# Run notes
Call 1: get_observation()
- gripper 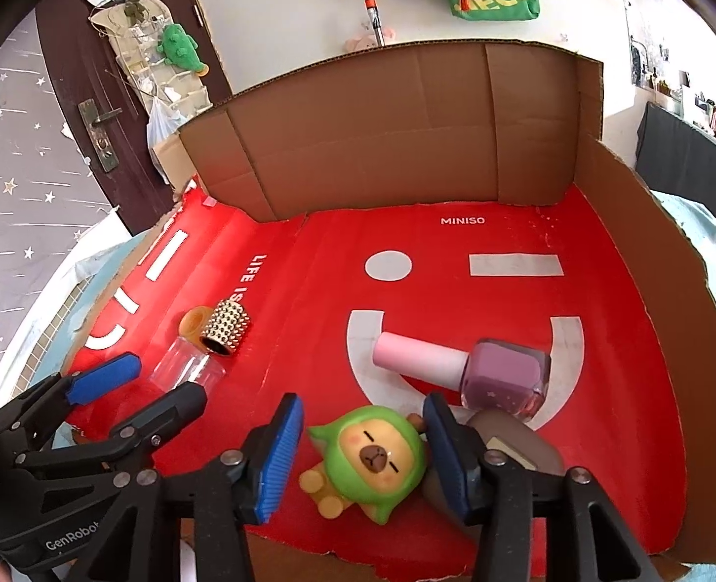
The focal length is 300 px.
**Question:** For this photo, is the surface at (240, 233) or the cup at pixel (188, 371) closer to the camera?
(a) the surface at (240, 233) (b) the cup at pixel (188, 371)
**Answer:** (b) the cup at pixel (188, 371)

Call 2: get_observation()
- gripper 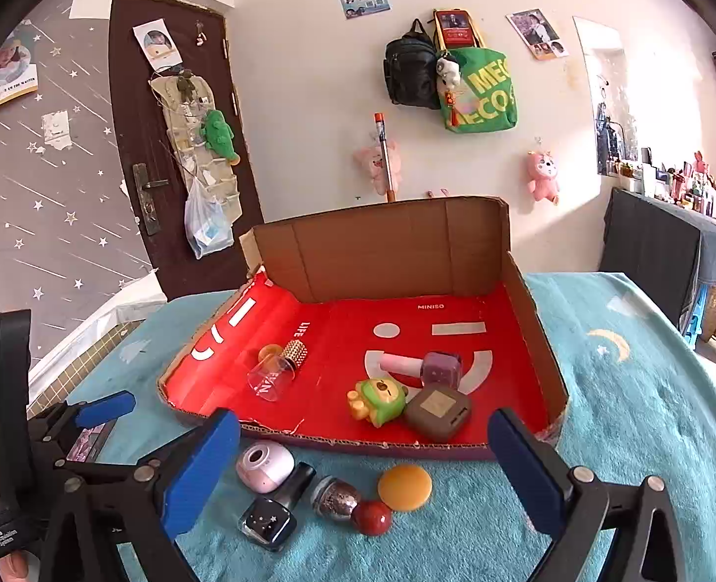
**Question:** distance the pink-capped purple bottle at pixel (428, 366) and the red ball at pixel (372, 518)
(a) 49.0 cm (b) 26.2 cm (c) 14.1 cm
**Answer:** (c) 14.1 cm

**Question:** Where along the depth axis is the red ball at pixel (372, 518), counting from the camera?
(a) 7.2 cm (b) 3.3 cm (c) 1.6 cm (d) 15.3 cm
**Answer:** (d) 15.3 cm

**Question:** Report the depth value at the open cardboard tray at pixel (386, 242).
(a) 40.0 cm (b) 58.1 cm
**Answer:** (a) 40.0 cm

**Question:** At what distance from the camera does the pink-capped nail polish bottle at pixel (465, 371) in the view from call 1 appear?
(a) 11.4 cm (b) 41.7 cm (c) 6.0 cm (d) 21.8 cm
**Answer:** (a) 11.4 cm

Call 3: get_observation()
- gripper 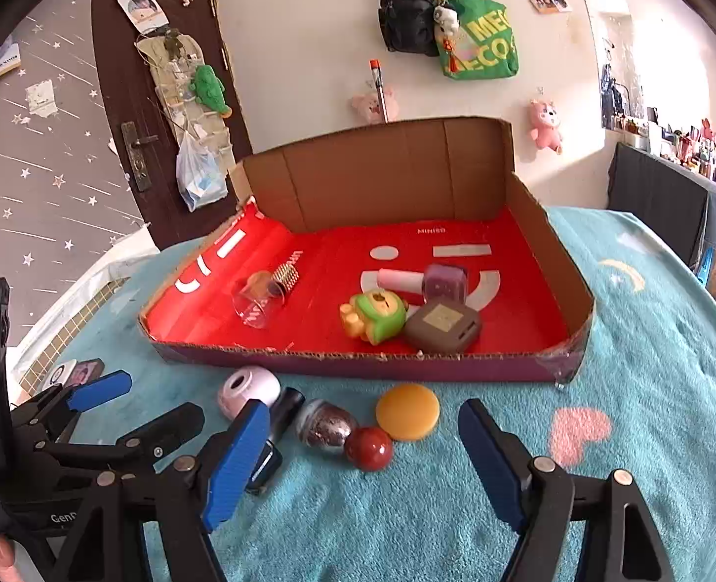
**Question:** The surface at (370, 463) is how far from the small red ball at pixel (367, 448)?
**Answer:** 0.9 cm

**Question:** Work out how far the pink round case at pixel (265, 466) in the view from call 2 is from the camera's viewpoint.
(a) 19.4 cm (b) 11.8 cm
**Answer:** (a) 19.4 cm

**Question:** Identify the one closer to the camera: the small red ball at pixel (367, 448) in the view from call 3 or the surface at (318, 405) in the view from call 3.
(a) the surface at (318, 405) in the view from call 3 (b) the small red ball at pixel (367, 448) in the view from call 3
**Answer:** (b) the small red ball at pixel (367, 448) in the view from call 3

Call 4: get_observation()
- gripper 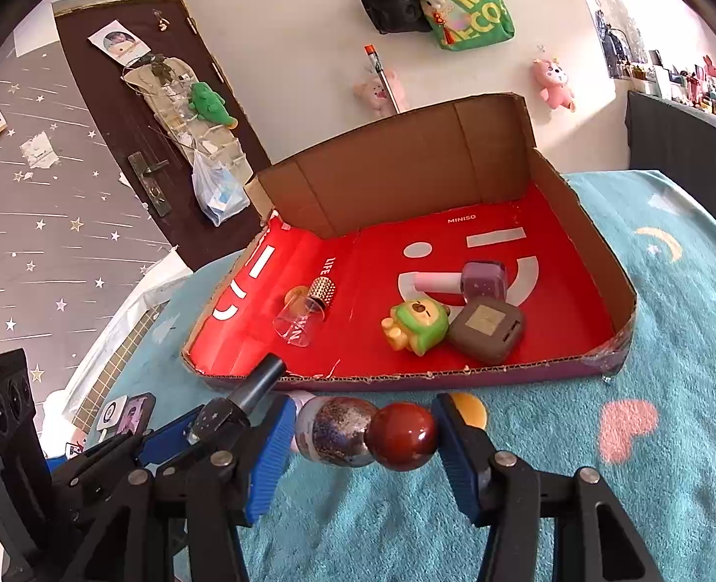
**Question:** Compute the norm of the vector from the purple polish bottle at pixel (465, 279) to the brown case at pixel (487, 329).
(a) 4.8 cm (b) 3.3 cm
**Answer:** (a) 4.8 cm

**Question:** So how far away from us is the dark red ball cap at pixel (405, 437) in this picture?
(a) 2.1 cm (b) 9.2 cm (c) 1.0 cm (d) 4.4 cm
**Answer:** (b) 9.2 cm

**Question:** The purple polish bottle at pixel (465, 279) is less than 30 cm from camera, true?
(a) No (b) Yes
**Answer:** (b) Yes

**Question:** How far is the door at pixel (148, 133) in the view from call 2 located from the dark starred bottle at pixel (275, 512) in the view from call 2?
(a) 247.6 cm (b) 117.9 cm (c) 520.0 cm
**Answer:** (b) 117.9 cm

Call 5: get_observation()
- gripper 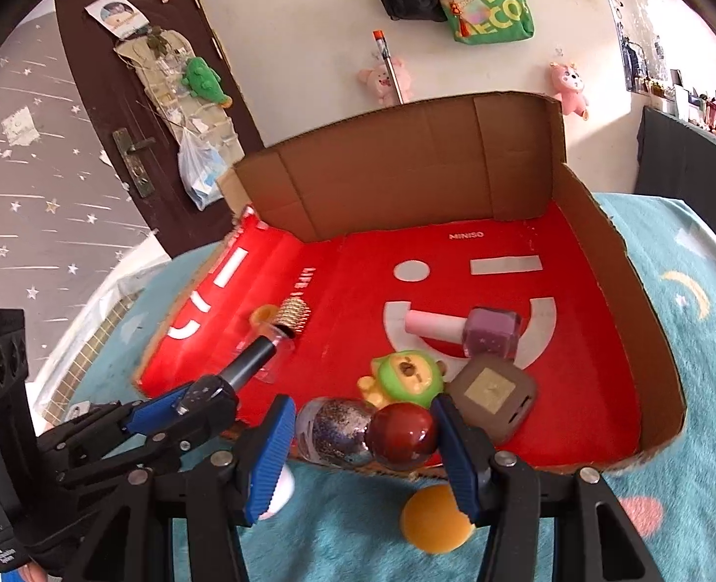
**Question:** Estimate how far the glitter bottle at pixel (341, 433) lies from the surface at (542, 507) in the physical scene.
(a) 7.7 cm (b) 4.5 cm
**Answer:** (a) 7.7 cm

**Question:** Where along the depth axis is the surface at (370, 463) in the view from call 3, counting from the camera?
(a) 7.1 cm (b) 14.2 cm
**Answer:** (b) 14.2 cm

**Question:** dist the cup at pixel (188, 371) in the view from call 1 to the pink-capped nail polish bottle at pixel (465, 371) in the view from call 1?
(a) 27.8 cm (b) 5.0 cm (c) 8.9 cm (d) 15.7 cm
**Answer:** (d) 15.7 cm

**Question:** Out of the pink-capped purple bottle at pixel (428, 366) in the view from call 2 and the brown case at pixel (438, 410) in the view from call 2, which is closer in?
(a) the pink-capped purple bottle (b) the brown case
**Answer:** (b) the brown case

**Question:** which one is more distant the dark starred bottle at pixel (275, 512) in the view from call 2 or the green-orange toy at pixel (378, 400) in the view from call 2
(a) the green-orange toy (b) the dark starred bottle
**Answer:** (a) the green-orange toy

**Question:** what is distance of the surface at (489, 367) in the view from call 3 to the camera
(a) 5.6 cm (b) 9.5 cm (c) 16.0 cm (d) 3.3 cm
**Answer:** (c) 16.0 cm

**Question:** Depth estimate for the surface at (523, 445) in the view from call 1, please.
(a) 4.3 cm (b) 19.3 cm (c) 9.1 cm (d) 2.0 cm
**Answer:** (c) 9.1 cm

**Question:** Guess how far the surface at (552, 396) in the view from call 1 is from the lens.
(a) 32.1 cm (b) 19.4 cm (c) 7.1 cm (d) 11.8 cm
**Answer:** (d) 11.8 cm

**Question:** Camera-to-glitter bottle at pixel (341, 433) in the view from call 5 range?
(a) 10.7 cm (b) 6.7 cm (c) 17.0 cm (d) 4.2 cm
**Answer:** (a) 10.7 cm

